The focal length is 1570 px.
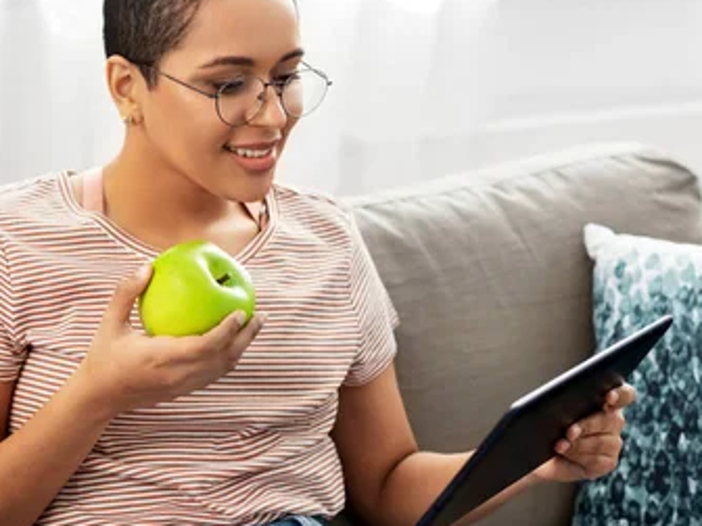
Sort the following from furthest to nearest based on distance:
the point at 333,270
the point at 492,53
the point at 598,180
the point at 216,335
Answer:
the point at 492,53 → the point at 598,180 → the point at 333,270 → the point at 216,335

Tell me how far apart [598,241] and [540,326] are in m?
0.12

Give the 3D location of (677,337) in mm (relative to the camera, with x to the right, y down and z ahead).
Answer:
(364, 83, 1754)

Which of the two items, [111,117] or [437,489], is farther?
[111,117]

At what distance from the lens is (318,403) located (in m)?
1.54

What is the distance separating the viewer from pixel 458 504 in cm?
143

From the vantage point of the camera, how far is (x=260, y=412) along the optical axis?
150cm

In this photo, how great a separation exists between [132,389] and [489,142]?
1266 mm

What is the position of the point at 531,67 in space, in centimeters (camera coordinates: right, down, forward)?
(29, -31, 253)

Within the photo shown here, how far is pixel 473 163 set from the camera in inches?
95.0

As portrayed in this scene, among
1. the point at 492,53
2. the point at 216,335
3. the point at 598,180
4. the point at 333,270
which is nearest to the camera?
the point at 216,335

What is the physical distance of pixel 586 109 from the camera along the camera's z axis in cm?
260

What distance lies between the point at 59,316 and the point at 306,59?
79cm

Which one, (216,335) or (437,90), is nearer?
(216,335)

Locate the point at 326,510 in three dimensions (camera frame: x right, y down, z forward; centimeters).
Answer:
(-2, 25, 156)

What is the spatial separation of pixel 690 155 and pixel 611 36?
280mm

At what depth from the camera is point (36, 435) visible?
1.35m

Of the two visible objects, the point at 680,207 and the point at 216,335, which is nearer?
the point at 216,335

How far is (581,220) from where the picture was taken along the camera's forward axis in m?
1.90

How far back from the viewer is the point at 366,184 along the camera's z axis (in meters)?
2.26

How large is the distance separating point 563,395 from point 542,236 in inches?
20.6

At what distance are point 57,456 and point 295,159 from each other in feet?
2.89

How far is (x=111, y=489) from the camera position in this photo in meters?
1.45
